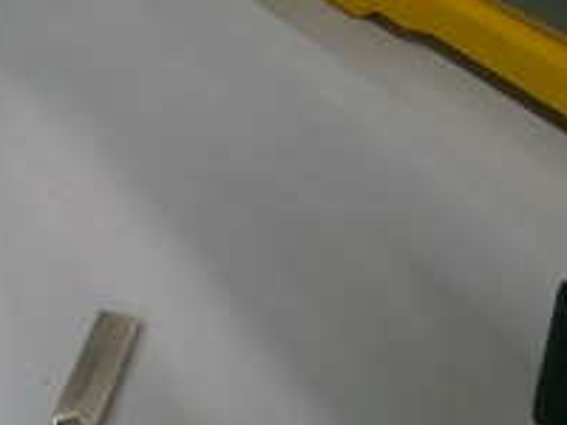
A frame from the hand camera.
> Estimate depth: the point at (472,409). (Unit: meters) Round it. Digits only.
0.16
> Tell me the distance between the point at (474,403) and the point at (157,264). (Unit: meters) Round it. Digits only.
0.09
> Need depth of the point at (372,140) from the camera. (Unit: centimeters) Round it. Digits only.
22
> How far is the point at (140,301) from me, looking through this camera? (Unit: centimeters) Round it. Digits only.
18
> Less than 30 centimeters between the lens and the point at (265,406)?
Yes.
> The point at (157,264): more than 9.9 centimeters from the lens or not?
Yes.
